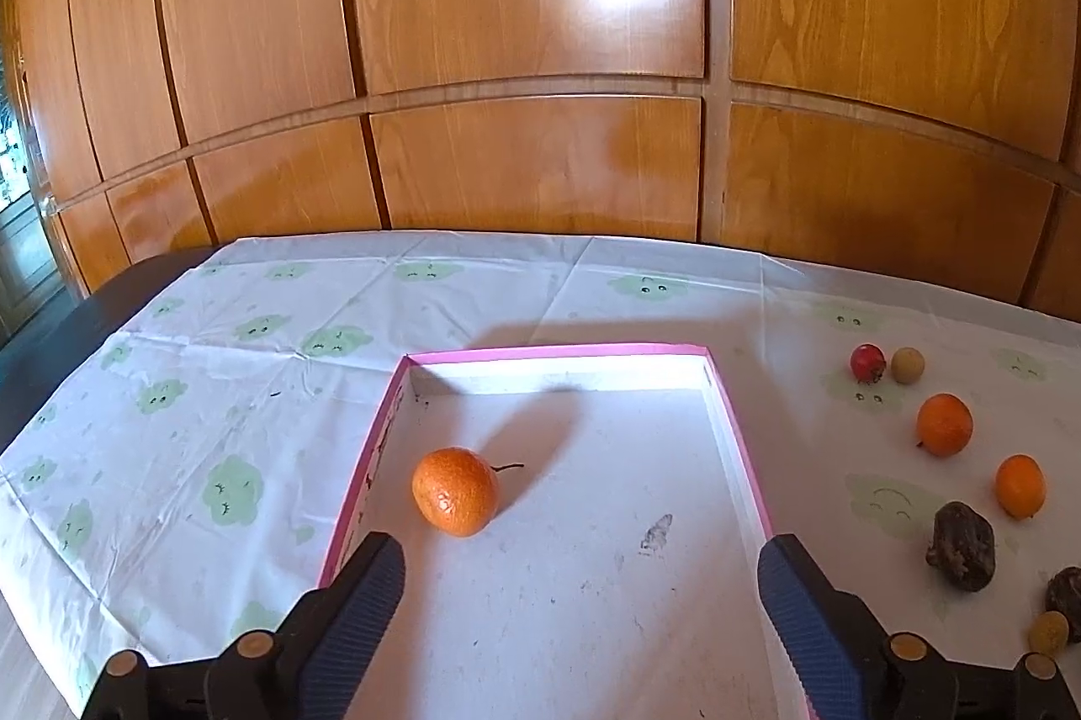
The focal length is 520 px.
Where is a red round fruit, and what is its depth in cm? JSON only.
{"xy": [866, 360], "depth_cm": 31.5}
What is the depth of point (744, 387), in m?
0.32
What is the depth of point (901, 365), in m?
0.32
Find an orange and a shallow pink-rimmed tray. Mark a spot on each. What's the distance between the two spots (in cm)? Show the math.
Orange: at (455, 489), depth: about 21.6 cm
Shallow pink-rimmed tray: at (595, 645), depth: about 19.4 cm
Gap across the image: about 8.6 cm
Depth gap = 21.6 - 19.4 = 2.2 cm
Distance = sqrt(gap across the image^2 + depth gap^2) = sqrt(8.6^2 + 2.2^2) = 8.9 cm
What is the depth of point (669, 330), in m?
0.37
